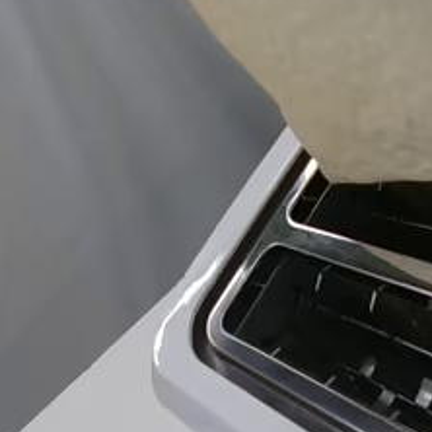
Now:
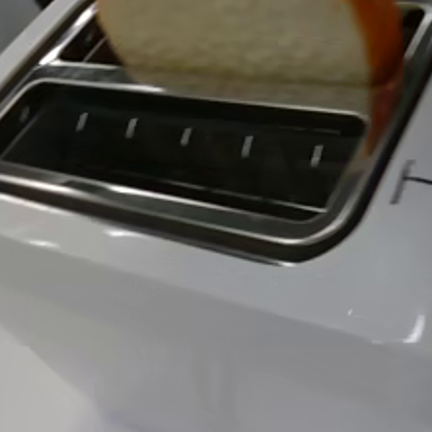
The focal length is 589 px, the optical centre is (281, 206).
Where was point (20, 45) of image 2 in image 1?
[263, 185]
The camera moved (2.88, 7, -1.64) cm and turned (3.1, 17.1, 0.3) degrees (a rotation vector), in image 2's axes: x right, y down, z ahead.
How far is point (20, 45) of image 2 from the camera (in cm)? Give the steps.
In image 1: (263, 185)
Lens distortion: small
With the camera's turn undone = (263, 185) rotated by (-3.1, -17.1, -0.3) degrees = (80, 217)
Shift in y = 217 - 45 = 172 px
Pixels from centre = 217 - 206 = 11 px
Depth = (focal length * move down - pixels from centre * move ahead) / shift = (589 * 7 - 11 * (-1.64)) / 172 = (4123 - (-18.04)) / 172 = 4141.04 / 172 = 24.1 cm
